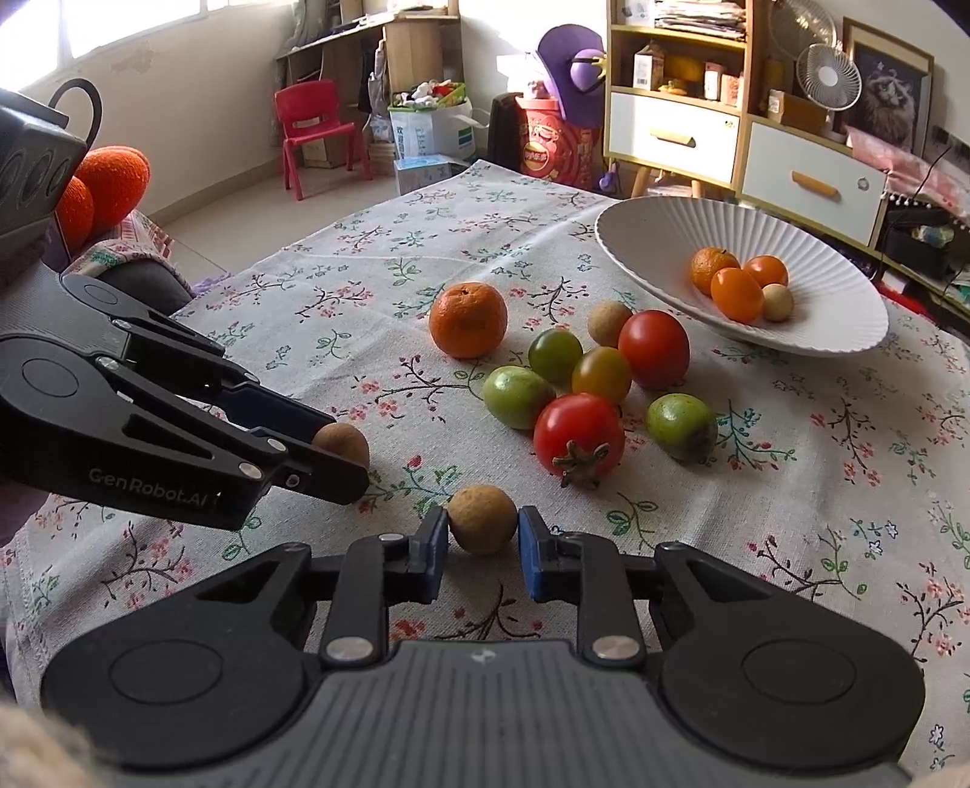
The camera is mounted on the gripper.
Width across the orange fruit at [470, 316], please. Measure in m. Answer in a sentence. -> To fit around the orange fruit at [470, 316], the fingers should spread 0.040 m.
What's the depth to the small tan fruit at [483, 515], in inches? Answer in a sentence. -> From the viewpoint of this photo, the small tan fruit at [483, 515] is 5.3 in away.
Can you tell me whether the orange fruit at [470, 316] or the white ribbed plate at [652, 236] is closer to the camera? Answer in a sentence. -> Between the orange fruit at [470, 316] and the white ribbed plate at [652, 236], the lens is nearest to the orange fruit.
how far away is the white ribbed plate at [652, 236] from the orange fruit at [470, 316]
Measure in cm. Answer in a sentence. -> distance from the orange fruit at [470, 316] to the white ribbed plate at [652, 236] is roughly 16.3 cm
